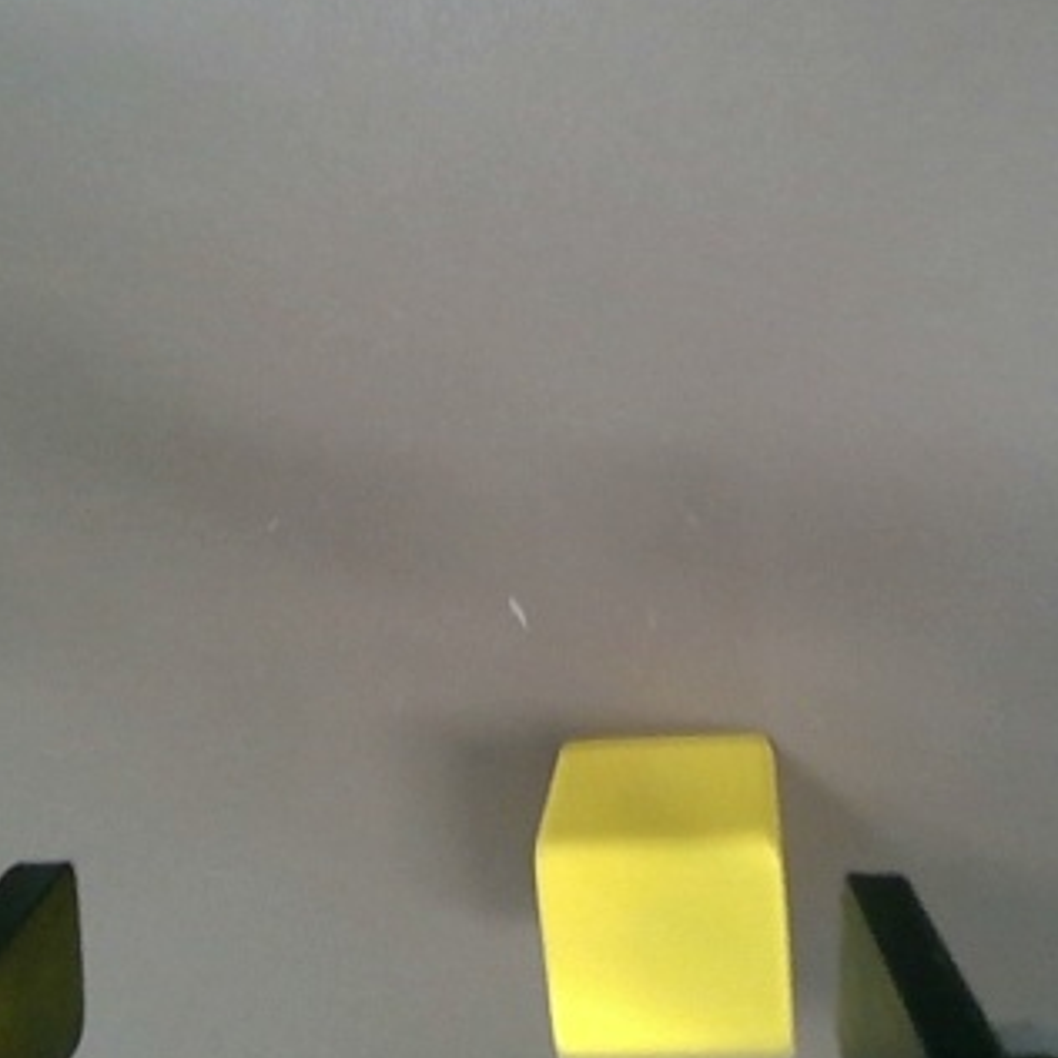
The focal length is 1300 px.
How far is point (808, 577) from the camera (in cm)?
28.8
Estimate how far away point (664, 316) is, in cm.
28.0
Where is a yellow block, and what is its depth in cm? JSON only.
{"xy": [657, 848], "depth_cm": 25.5}
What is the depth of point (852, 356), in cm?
27.6
